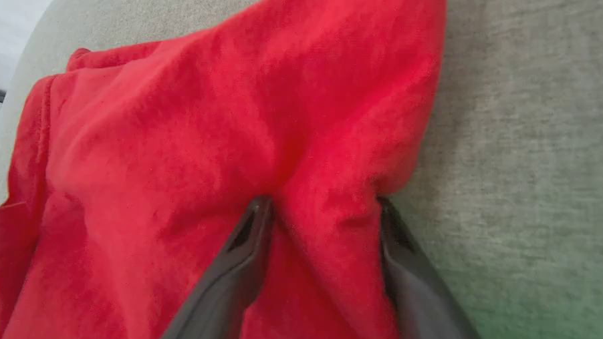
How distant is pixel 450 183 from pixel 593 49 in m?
0.046

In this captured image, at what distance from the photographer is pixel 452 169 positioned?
86 millimetres

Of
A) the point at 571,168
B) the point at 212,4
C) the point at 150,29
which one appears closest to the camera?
the point at 571,168

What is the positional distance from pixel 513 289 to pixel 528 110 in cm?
4.4

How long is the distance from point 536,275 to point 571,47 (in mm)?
56

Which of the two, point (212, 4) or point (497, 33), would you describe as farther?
point (212, 4)

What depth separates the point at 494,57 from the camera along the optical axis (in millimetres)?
84

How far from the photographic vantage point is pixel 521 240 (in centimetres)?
7.5

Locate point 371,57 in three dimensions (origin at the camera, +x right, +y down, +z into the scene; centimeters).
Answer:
(1.9, -3.0, 8.6)

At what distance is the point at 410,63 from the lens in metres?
0.086

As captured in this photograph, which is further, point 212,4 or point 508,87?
point 212,4

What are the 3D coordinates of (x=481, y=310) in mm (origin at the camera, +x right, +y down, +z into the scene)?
(44, 35, 78)

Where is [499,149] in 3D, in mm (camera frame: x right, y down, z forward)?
(50, -5, 80)

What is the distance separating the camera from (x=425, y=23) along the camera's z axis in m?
0.083

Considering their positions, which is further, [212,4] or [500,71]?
[212,4]

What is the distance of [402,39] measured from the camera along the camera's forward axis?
0.085 metres

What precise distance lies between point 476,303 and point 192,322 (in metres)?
0.066

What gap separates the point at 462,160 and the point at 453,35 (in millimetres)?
36

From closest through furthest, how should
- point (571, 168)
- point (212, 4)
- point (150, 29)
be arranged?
point (571, 168)
point (212, 4)
point (150, 29)

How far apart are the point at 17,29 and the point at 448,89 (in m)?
1.215

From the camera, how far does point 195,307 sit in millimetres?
71

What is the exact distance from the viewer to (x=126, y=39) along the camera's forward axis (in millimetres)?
213

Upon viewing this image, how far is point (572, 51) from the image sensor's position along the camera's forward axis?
7.4cm
